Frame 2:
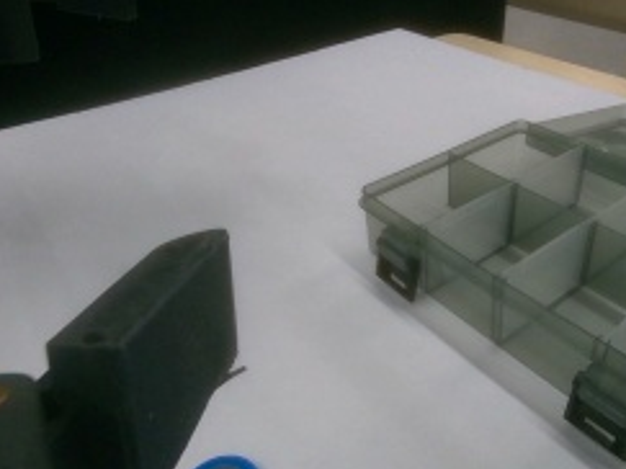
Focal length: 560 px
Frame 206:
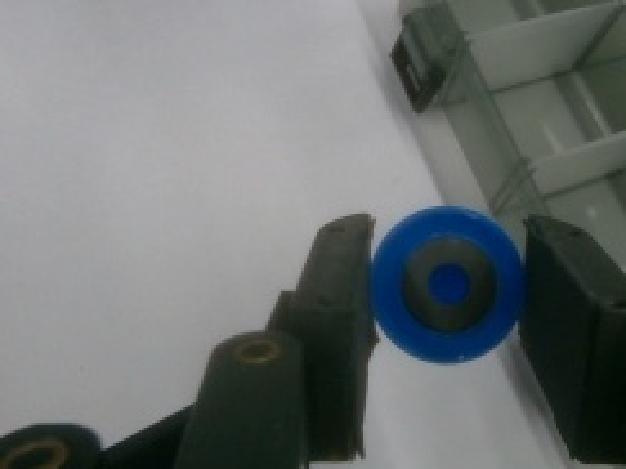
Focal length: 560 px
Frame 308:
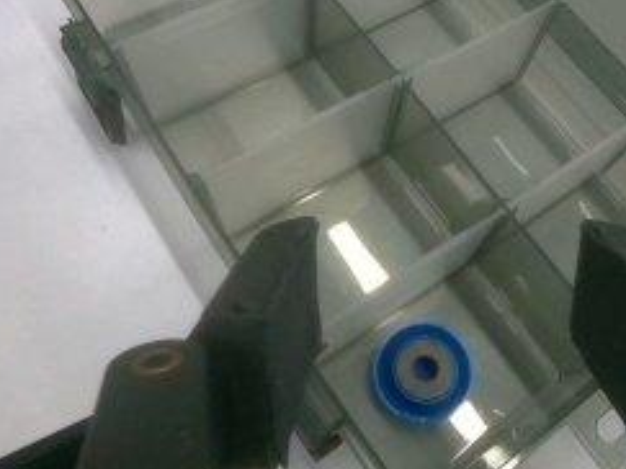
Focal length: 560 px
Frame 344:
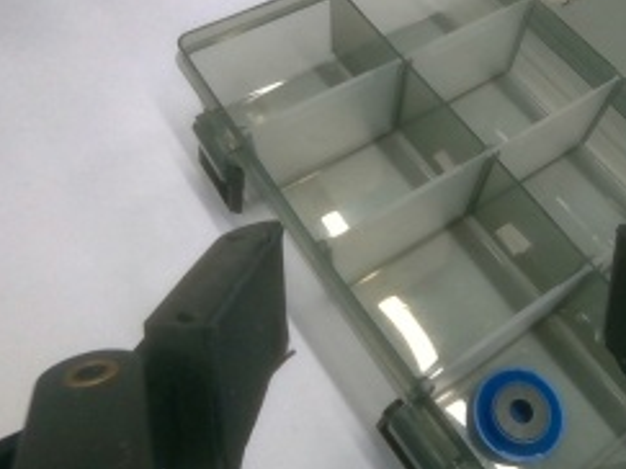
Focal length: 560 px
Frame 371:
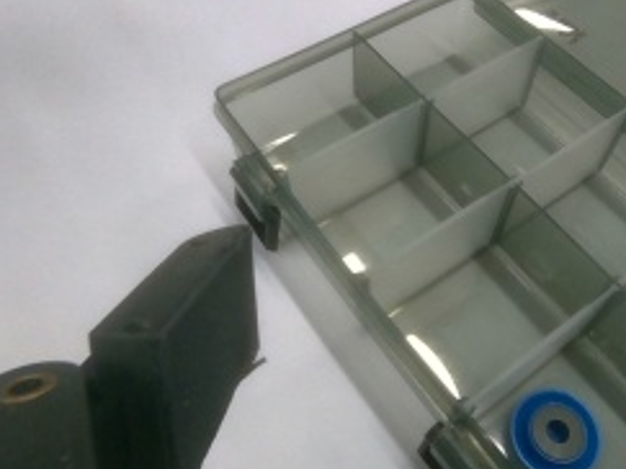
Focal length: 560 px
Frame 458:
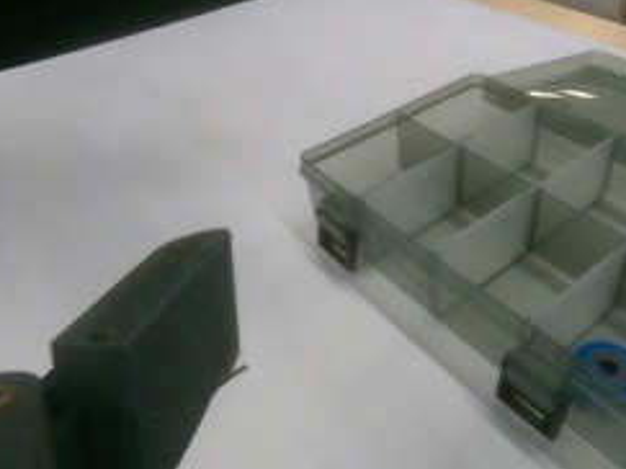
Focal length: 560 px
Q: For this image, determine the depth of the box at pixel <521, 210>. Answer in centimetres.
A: 23.9 centimeters
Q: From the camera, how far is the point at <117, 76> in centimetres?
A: 47.5 centimeters
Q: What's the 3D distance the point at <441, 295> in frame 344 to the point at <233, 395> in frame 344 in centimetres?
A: 13.4 centimeters
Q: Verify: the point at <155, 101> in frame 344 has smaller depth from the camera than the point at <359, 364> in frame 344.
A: No
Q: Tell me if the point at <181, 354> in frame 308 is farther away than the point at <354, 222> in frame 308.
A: No
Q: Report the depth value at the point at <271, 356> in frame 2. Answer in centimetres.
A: 25.9 centimeters
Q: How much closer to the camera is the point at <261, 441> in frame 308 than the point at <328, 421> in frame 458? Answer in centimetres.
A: 14.5 centimeters
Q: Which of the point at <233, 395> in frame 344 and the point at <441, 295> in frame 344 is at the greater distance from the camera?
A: The point at <441, 295> in frame 344
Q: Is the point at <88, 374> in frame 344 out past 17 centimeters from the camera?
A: No
